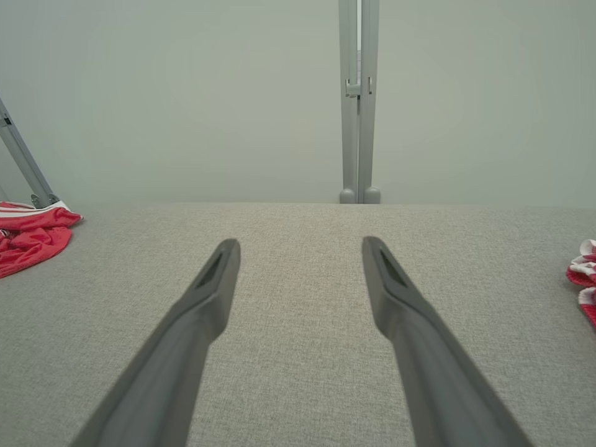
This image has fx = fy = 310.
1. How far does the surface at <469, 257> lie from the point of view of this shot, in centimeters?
The camera is 33.5 centimeters from the surface at <469, 257>.
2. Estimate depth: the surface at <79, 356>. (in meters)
I'd estimate 0.272 meters.
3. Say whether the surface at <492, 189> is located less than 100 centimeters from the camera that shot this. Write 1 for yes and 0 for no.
1
